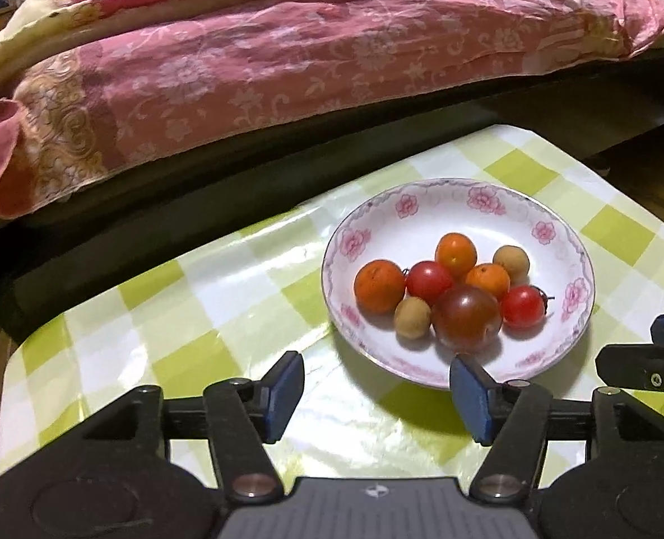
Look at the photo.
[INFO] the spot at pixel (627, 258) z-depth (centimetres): 27.3
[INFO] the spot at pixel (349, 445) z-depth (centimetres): 21.9
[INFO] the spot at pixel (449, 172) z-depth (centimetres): 36.5
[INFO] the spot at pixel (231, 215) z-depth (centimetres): 34.2
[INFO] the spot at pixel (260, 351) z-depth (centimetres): 26.9
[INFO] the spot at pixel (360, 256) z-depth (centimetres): 29.7
